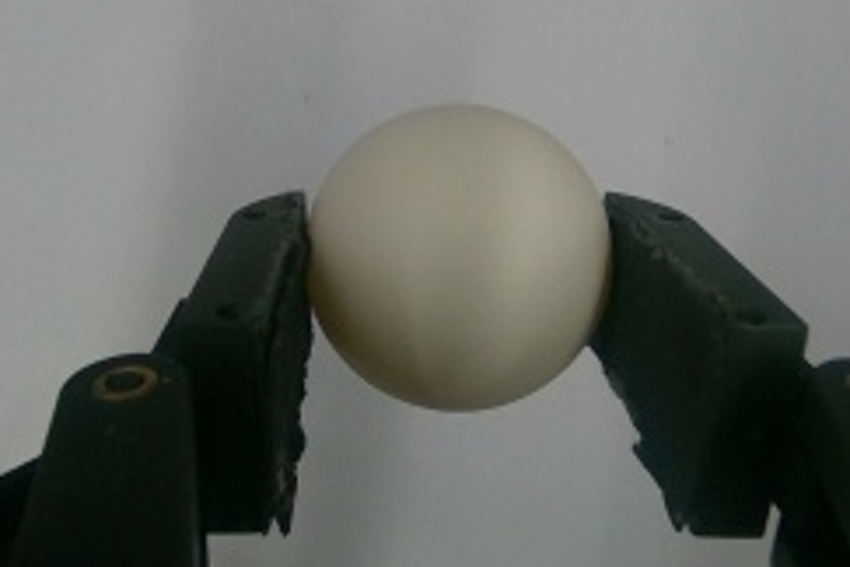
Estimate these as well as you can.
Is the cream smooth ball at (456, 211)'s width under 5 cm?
yes
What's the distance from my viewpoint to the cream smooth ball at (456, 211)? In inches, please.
Close to 3.1 in.
